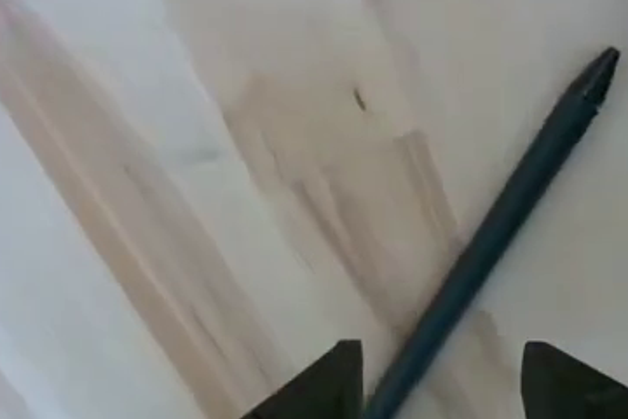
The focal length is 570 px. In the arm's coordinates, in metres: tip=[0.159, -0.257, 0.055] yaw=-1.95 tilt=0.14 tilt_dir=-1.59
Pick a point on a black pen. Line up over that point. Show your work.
Black pen: at (581, 102)
Spot straight below the gripper: (404, 275)
Error right in the image ≈ 0.045 m
Error up in the image ≈ 0.048 m
Image right, in the arm's axes = (cos(yaw), sin(yaw)) = (cos(-1.95), sin(-1.95)) = (-0.370, -0.929)
Image up, in the arm's axes = (-sin(yaw), cos(yaw)) = (0.929, -0.370)
Move = error right × image right + error up × image up = 0.045 × (-0.370, -0.929) + 0.048 × (0.929, -0.370) = (0.028, -0.060) m
Target = tip + move = (0.159, -0.257) + (0.028, -0.060) = (0.187, -0.317) m
Length of the move = √(0.028² + (-0.060)²) = 0.066 m
Lined up before moving (within 0.02 m)? 0.066 ≥ 0.02, so no
